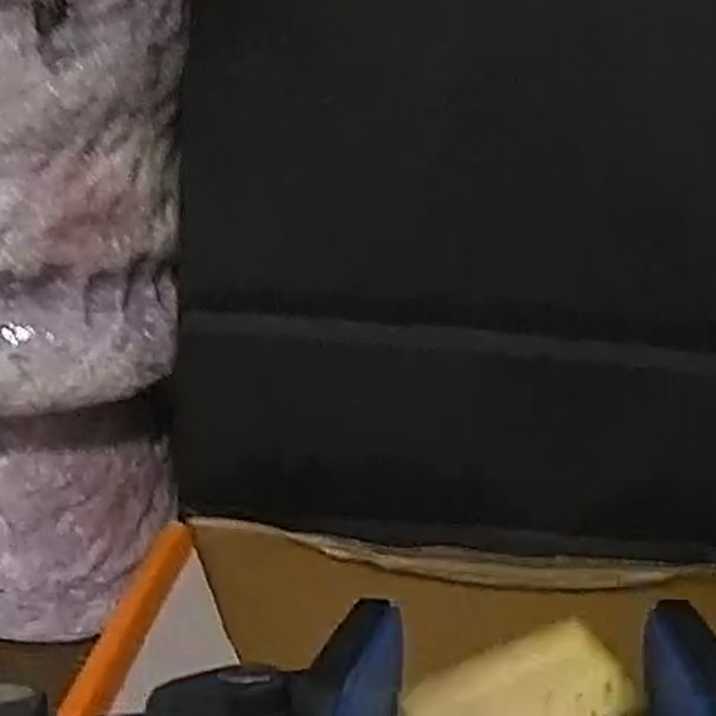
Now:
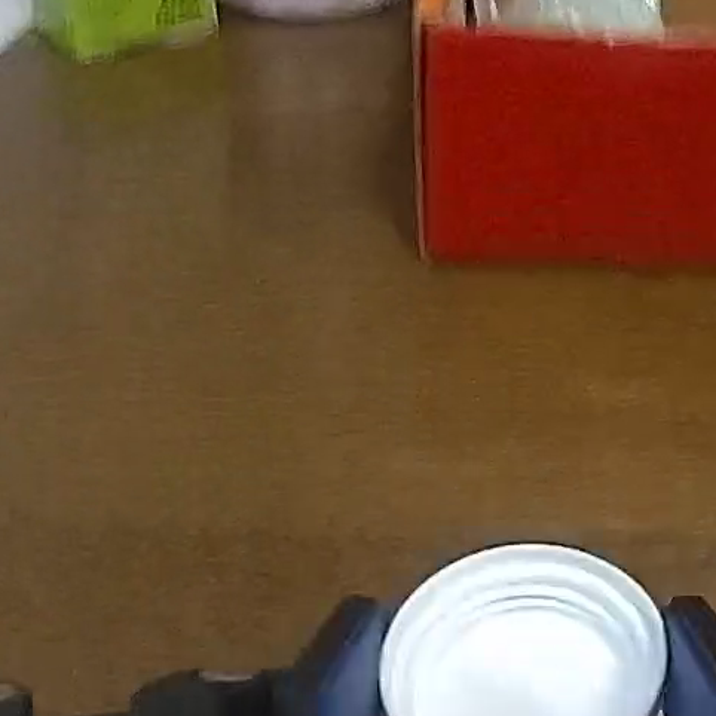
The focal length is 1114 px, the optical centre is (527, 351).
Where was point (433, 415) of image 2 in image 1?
out of view
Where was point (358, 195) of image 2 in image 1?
out of view
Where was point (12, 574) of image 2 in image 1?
out of view
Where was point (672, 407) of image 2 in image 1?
out of view
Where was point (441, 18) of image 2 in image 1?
out of view
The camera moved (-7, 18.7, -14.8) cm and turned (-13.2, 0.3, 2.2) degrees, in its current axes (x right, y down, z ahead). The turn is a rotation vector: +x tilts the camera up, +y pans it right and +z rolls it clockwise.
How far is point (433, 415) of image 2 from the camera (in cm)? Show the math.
Match in image 1: out of view, so can't triangulate
Depth ≈ 25.8 cm
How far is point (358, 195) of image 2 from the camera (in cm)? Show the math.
Match in image 1: out of view, so can't triangulate
Depth ≈ 35.2 cm
